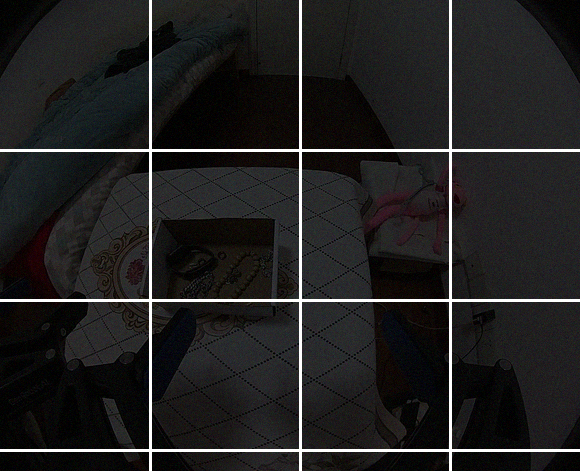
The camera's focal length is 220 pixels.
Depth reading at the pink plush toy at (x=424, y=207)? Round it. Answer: 26 in.
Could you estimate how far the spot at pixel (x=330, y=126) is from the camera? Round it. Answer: 50 in.
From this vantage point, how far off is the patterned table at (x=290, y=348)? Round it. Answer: 11 in.
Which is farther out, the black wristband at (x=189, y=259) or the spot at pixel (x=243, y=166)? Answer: The spot at pixel (x=243, y=166).
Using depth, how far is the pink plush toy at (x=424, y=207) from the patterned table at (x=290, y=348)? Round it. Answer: 26 in.
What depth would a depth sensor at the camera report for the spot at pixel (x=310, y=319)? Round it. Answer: 12 in.
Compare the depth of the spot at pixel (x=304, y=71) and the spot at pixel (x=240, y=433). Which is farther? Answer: The spot at pixel (x=304, y=71).
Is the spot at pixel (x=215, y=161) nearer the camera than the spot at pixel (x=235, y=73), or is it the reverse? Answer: The spot at pixel (x=215, y=161).
